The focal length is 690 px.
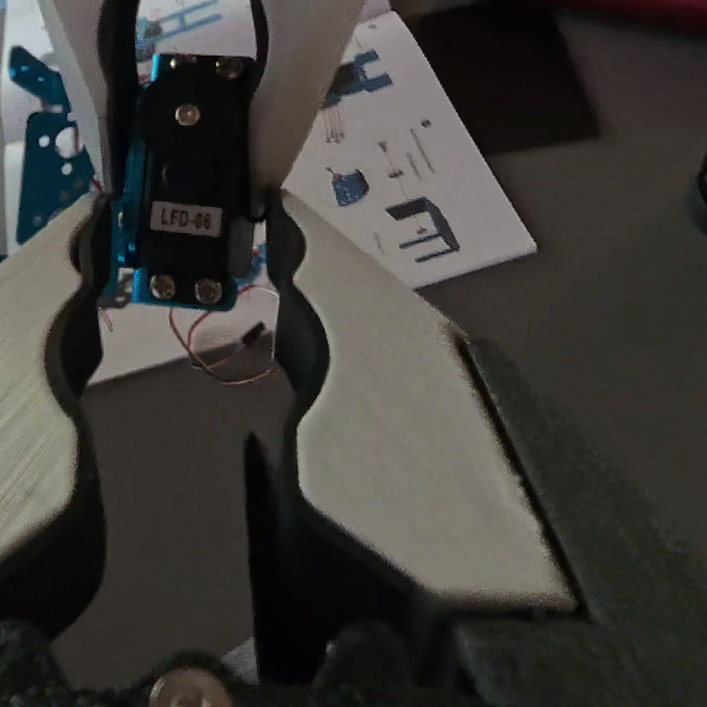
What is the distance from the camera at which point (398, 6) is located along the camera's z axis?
467 millimetres

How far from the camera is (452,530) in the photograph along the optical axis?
2.97 inches

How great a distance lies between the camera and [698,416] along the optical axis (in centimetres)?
33.1

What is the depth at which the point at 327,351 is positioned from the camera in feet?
0.310

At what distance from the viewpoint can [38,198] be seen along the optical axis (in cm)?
40.5

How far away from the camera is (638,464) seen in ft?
1.061

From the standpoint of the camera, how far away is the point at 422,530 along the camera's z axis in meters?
0.075

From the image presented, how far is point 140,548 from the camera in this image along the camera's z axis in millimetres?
316

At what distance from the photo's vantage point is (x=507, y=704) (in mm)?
63
